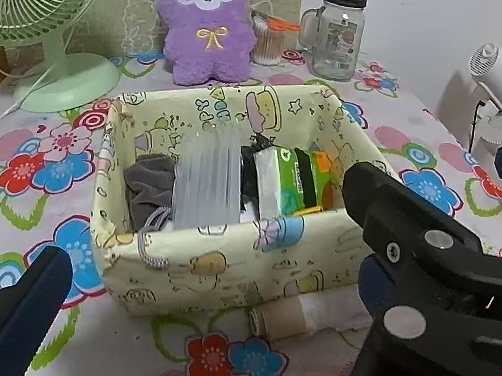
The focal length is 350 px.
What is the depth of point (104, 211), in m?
0.191
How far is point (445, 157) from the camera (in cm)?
38.8
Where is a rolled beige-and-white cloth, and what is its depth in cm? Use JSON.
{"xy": [308, 313], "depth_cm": 22.1}
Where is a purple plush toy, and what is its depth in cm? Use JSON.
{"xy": [205, 18], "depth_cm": 48.0}
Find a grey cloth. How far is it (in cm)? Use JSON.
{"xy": [150, 185], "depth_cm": 25.7}
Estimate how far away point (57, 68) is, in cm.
48.3
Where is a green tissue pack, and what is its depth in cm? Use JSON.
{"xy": [294, 177], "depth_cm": 26.2}
